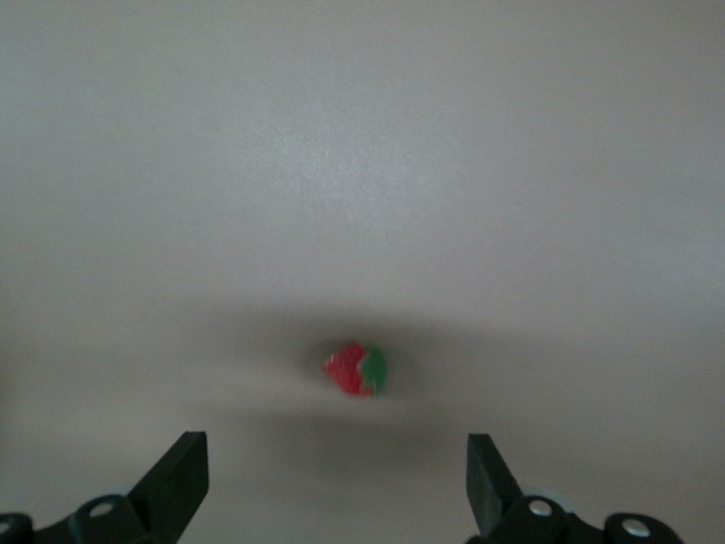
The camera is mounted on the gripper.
> Estimate how far from the lens the point at 65,459 is. A rough figure will do.
27 cm
> Is distance camera to the point at 249,467 smaller than 51 cm? Reply YES or NO.
YES
> depth from camera for the strawberry
A rough figure will do.
24 cm
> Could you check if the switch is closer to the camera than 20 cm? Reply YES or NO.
I don't see any switch in this image.
